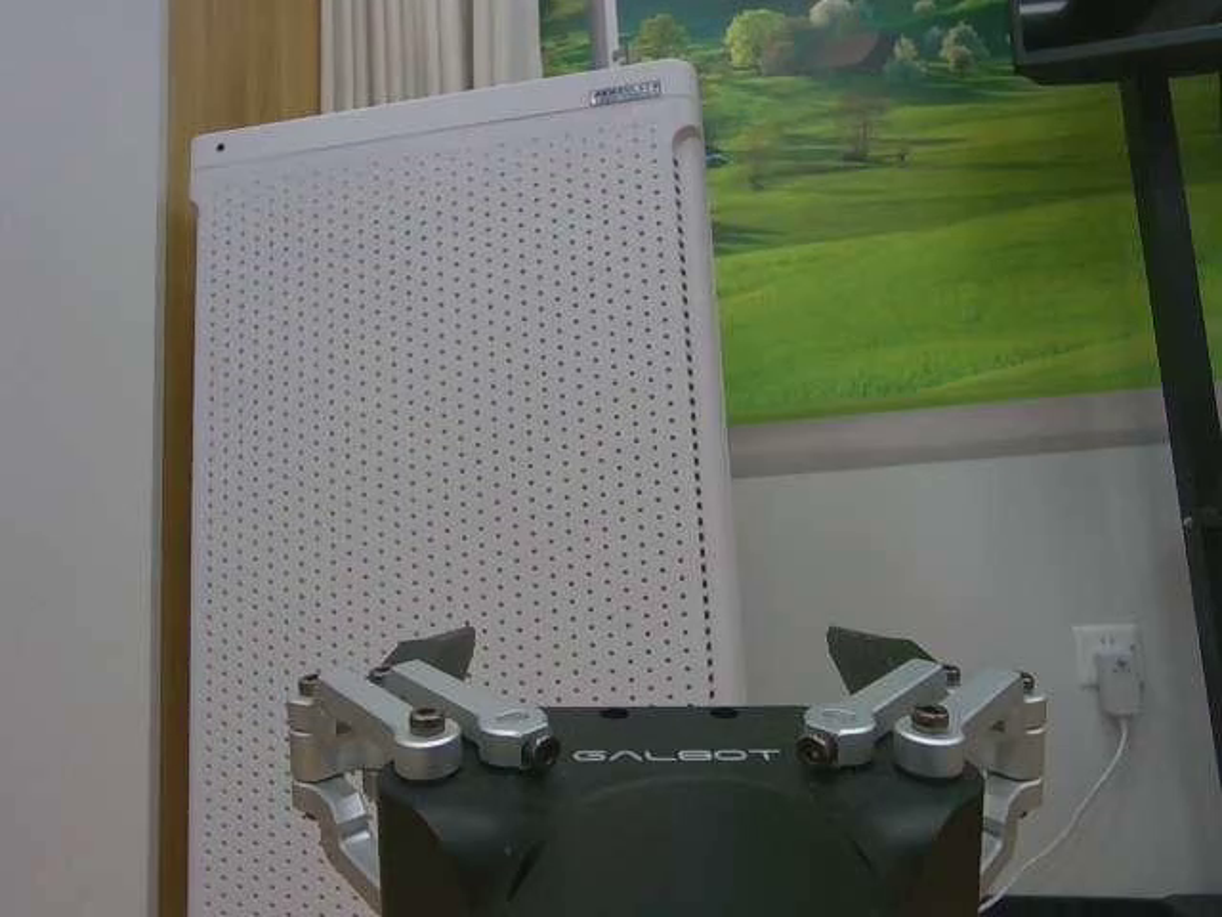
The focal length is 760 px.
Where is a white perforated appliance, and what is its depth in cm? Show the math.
Location: (461, 425)
Opposite edges: (196, 505), (727, 477)
Span in the image = sqrt((727 - 196)^2 + (505 - 477)^2) = 532 px
Physical span: about 54.3 cm
Distance = focal length * physical span / span in the image = 760 * 54.3 / 532 = 77.6 cm
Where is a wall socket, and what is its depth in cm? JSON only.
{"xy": [1093, 639], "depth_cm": 107.9}
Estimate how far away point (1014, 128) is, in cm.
116.8
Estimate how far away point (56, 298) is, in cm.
83.9
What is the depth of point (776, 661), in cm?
115.9
